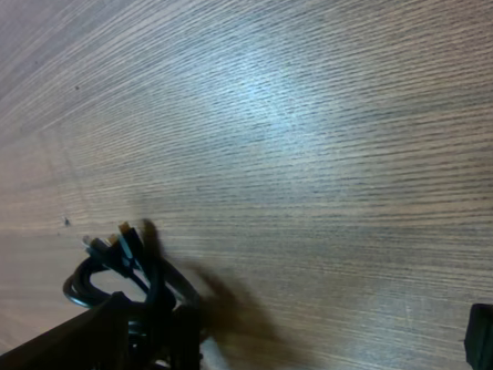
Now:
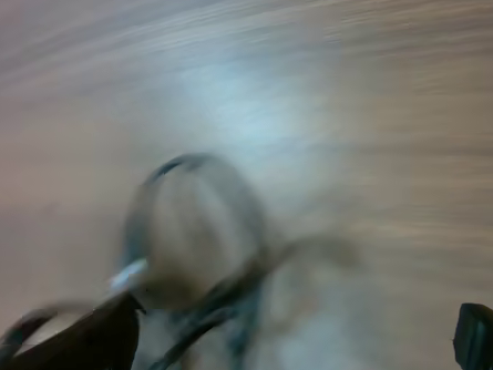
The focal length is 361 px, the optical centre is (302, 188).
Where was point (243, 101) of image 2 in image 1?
[207, 90]
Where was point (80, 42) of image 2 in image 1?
[46, 59]
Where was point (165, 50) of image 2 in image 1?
[122, 49]
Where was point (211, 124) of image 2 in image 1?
[182, 122]
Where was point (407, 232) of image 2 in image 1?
[410, 211]
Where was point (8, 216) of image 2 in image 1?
[30, 245]
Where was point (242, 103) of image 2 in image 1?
[207, 92]
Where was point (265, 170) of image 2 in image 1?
[245, 162]
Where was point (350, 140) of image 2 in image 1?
[328, 112]
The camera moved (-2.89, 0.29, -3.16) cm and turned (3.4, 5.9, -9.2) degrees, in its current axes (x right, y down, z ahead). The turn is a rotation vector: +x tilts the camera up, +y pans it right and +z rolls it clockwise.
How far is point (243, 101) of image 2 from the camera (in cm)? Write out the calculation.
Match in image 1: (207, 90)
Lens distortion: small
Without the rotation = (207, 90) rotated by (-3.4, -5.9, 9.2) degrees = (184, 93)
Parallax in x = 184 - 243 = -59 px
Pixels from centre = 184 - 302 = -118 px
Depth = (focal length * move right - pixels from centre * move ahead) / parallax = (361 * (-2.89) - (-118) * (-3.16)) / (-59) = (-1043.29 - 372.88) / (-59) = -1416.17 / (-59) = 24.0 cm
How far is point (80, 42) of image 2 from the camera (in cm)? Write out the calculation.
Match in image 1: (46, 59)
Lens distortion: small
Without the rotation = (46, 59) rotated by (-3.4, -5.9, 9.2) degrees = (17, 29)
Parallax in x = 17 - 80 = -63 px
Pixels from centre = 17 - 302 = -285 px
Depth = (focal length * move right - pixels from centre * move ahead) / parallax = (361 * (-2.89) - (-285) * (-3.16)) / (-63) = (-1043.29 - 900.6) / (-63) = -1943.89 / (-63) = 30.9 cm
